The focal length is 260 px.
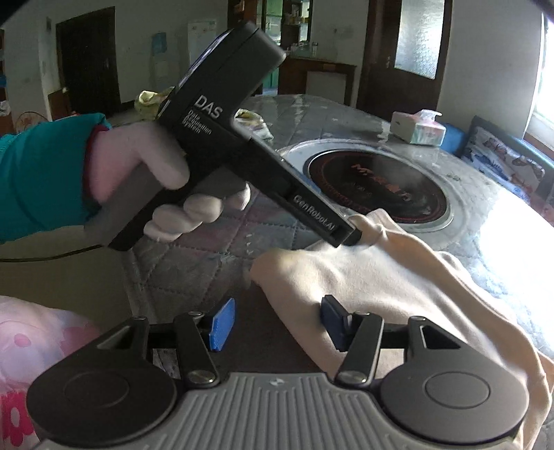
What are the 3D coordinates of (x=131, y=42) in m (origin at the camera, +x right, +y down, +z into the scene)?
(-2.400, -3.236, 2.771)

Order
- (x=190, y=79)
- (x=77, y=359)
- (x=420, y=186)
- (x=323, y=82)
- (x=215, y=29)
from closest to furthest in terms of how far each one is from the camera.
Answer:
(x=77, y=359), (x=190, y=79), (x=420, y=186), (x=323, y=82), (x=215, y=29)

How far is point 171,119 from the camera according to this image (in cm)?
12.3

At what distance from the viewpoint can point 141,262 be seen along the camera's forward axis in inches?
8.93

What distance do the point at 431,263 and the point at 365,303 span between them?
0.293 feet

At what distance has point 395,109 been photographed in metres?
2.111

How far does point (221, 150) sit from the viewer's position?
140 millimetres

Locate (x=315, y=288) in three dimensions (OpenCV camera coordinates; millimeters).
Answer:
(27, 35, 181)

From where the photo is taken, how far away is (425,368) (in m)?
0.053

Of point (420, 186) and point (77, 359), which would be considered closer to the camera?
point (77, 359)

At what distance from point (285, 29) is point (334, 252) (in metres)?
3.789

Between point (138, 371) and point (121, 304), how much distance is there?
172 millimetres

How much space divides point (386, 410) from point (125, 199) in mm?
187

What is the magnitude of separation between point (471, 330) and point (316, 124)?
59.0 centimetres

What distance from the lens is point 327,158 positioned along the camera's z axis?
1.440ft

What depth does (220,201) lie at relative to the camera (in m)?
0.185

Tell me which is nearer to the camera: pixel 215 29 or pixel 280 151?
pixel 280 151

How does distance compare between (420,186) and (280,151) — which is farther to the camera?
(280,151)

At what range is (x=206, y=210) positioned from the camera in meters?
0.178

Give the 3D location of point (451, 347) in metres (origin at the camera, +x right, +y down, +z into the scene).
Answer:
(0.057, 0.035, 0.064)

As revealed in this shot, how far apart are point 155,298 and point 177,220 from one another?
0.246 feet

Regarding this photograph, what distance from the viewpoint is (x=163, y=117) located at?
4.78 inches

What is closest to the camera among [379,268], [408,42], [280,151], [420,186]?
[379,268]
